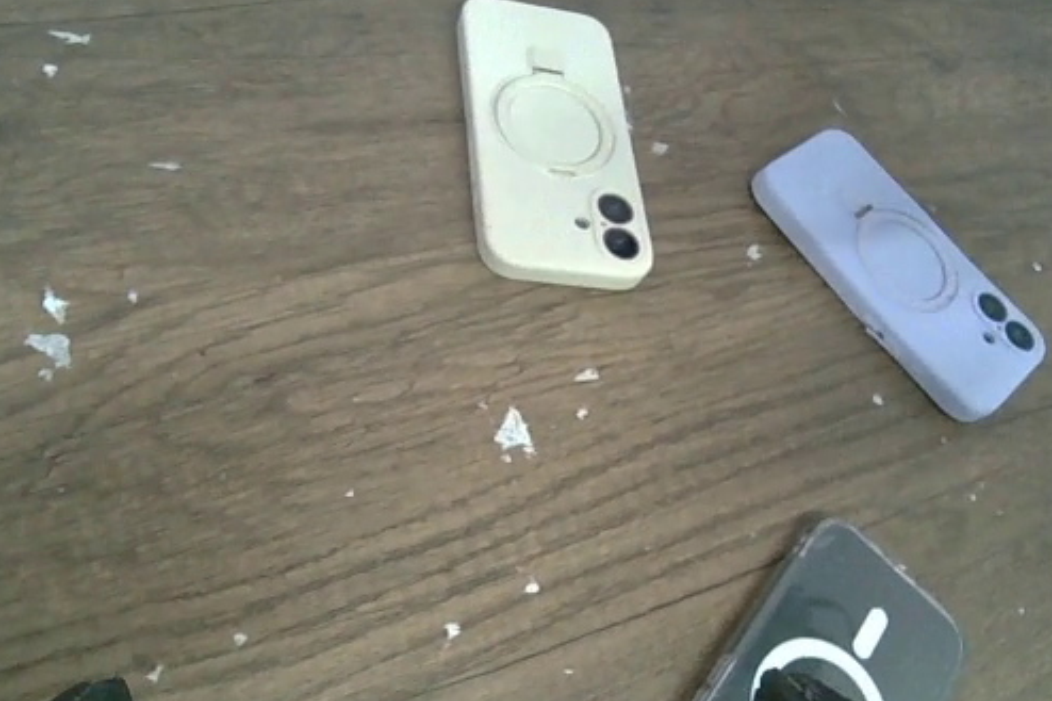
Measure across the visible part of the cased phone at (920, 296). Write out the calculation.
Actual size ≈ 15.0 cm
Opposite edges: (786, 156), (1013, 393)
Apparent size = √((1013 − 786)² + (393 − 156)²) = 328 px
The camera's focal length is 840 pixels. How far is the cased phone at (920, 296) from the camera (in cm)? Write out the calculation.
Distance = focal length × actual size / apparent size = 840 × 15.0 / 328 = 38.4 cm
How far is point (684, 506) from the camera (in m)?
0.321
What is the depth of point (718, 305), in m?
0.366
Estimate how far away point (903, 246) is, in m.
0.395
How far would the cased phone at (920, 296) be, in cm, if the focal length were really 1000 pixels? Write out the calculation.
Distance = focal length × actual size / apparent size = 1000 × 15.0 / 328 = 45.7 cm
